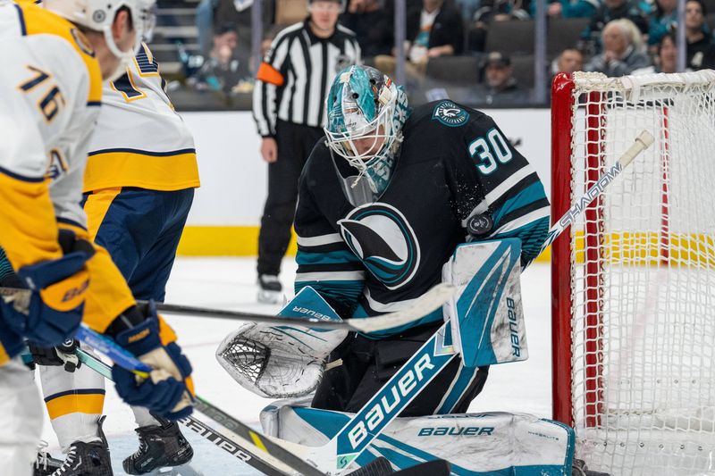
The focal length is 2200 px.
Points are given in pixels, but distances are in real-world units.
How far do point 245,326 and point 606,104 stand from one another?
1001 millimetres

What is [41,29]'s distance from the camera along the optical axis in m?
3.07

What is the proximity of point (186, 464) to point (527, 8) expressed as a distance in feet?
26.3

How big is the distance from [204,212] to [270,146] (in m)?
2.62

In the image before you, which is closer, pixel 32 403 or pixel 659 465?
pixel 32 403

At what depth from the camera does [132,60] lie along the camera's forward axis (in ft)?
16.2

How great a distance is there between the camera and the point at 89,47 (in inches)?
126

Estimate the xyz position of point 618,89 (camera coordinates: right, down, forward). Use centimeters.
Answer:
(59, -34, 500)

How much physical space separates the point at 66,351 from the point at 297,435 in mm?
634

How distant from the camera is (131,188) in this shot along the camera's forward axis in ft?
15.7

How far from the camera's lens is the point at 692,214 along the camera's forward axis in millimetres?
5348

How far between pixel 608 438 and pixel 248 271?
6834 millimetres

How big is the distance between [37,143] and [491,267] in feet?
5.75

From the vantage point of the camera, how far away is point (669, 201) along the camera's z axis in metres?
5.43

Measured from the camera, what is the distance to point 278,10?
1293cm

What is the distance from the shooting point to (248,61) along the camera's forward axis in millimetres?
13094

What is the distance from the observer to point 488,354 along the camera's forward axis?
4559 mm

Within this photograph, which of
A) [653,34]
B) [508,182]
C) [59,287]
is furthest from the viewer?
[653,34]

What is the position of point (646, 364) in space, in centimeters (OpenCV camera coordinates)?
(69, 30, 526)

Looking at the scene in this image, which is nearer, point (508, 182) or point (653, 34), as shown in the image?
point (508, 182)

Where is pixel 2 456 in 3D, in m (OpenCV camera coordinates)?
(-0.50, 0.31, 3.10)

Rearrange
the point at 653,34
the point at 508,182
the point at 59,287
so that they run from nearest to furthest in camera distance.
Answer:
the point at 59,287
the point at 508,182
the point at 653,34

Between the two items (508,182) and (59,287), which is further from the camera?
(508,182)
